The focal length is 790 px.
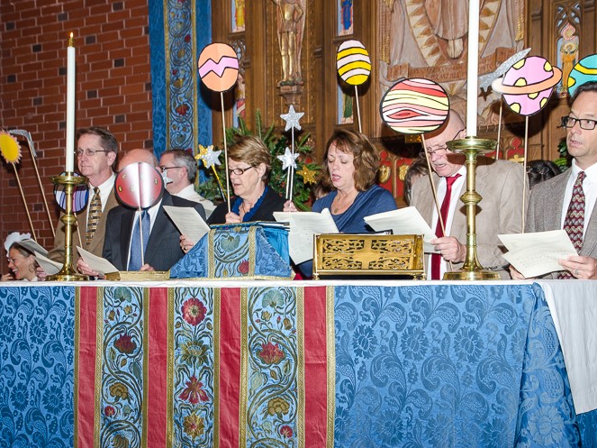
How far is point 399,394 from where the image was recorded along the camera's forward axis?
2.27 m

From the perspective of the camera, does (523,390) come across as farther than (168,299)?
No

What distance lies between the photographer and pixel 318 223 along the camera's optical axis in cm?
265

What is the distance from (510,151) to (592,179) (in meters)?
2.14

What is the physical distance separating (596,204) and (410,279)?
1.04 m

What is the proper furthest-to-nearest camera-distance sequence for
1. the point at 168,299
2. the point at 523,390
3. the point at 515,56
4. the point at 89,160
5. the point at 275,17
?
the point at 275,17, the point at 89,160, the point at 515,56, the point at 168,299, the point at 523,390

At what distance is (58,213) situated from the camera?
6892mm

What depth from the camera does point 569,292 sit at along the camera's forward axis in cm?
228

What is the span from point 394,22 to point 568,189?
2920 millimetres

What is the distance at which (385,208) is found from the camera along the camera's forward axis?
3.51 meters

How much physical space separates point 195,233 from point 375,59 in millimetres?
3064

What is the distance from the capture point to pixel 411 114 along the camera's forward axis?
2.88m

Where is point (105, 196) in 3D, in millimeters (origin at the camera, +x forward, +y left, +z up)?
(4718, 1151, 161)

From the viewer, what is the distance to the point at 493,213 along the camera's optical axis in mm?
3405

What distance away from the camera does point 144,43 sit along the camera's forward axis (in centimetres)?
667

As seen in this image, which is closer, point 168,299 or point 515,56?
point 168,299

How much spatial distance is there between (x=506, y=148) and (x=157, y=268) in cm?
258

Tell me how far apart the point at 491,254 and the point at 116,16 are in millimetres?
4705

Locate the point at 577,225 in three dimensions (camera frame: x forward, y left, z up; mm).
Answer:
(3065, -1087, -7)

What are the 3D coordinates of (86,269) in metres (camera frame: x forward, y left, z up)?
(3.46, 0.93, -0.20)

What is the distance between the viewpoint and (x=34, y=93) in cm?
718

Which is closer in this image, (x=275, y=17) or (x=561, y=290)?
(x=561, y=290)

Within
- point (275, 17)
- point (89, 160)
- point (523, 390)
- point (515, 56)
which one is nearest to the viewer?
point (523, 390)
